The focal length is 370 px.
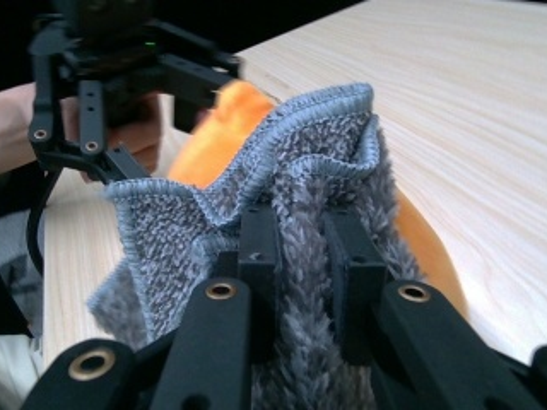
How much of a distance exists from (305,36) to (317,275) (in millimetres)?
537

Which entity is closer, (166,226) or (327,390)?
(327,390)

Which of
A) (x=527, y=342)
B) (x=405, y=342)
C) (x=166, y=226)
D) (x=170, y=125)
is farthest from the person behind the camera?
(x=170, y=125)

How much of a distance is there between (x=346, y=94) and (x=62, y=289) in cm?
25.2

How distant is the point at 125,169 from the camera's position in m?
0.153

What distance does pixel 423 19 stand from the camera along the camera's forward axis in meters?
0.502

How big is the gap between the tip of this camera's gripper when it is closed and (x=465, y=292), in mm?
137

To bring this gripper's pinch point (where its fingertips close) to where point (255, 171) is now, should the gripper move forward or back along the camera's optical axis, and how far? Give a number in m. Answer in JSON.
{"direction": "back", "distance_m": 0.018}

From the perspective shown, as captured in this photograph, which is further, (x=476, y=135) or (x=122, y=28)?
(x=476, y=135)

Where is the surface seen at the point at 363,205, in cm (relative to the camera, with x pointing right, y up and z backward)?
(2.4, 0.0, -9.9)

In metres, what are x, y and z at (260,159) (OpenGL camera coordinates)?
(-0.003, 0.011, -0.094)

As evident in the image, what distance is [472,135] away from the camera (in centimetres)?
29.8

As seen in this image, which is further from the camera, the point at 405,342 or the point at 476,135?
the point at 476,135

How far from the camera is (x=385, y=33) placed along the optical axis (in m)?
0.494

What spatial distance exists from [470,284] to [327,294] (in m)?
0.157

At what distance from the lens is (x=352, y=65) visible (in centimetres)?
44.0

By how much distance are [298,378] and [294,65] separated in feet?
1.500

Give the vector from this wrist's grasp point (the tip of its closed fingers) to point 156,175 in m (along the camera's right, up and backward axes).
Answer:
(-0.114, 0.035, -0.232)

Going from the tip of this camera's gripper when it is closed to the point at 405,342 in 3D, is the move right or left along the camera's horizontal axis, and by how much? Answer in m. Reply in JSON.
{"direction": "right", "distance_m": 0.017}

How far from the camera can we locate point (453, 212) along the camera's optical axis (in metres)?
0.243

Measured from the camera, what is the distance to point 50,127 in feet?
0.524

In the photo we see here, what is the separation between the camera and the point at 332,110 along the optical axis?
98 millimetres

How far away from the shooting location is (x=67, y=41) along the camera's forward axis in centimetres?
18.3

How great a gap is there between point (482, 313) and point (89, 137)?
8.12 inches

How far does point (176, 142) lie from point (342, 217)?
0.329m

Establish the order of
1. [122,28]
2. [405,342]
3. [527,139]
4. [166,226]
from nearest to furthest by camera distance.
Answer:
[405,342]
[166,226]
[122,28]
[527,139]

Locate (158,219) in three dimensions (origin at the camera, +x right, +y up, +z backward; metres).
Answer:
(-0.030, -0.004, -0.096)
